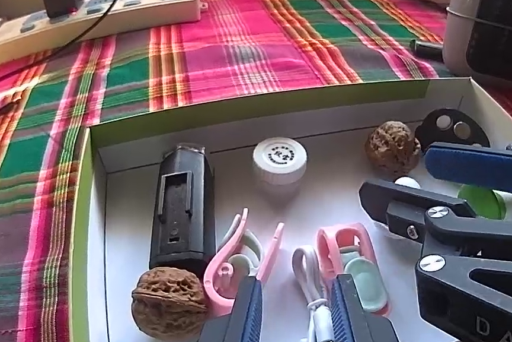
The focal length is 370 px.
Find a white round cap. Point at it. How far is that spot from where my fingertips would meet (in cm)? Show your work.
Where the fingertips would meet: at (293, 288), depth ≈ 13.1 cm
White round cap: at (280, 160), depth ≈ 17.5 cm
Ahead = object depth - fingertip depth = 17.5 - 13.1 = 4.4 cm
Right of the fingertips ≈ -0.7 cm
Down from the fingertips ≈ -5.1 cm
Total distance = √(ahead² + right² + down²) = √(4.4² + (-0.7)² + (-5.1)²) = 6.8 cm
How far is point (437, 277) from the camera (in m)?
0.08
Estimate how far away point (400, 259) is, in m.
0.17
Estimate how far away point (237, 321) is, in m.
0.09
